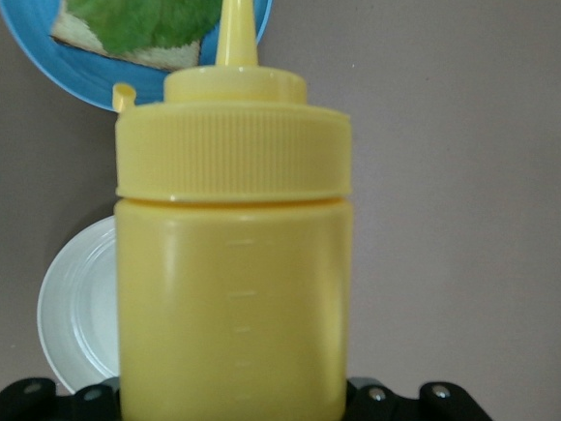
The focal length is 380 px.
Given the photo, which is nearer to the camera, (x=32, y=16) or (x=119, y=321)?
(x=119, y=321)

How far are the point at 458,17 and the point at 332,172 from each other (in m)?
0.306

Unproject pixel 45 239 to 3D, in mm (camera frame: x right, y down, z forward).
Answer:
(-202, 25, 318)

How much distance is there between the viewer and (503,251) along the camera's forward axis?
0.352 metres

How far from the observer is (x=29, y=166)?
30.7cm

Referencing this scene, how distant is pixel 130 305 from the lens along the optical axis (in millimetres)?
78

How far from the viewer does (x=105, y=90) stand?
288 millimetres

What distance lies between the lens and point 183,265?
0.229 feet

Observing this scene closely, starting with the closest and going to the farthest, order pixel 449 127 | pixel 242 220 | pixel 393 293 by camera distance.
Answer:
pixel 242 220 < pixel 449 127 < pixel 393 293

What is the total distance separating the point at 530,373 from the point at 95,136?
0.472m

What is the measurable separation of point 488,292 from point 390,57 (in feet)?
0.781

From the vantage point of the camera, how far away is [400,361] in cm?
36.4

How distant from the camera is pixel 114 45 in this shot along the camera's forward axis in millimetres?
275

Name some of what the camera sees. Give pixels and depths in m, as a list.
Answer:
- blue plate [83,75]: 0.286 m
- lettuce [140,12]: 0.265 m
- bottle [232,274]: 0.070 m

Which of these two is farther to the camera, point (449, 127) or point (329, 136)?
point (449, 127)

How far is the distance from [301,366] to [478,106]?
1.059ft

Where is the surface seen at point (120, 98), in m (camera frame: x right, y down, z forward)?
(-0.122, -0.086, 0.285)

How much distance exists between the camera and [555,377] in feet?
1.248
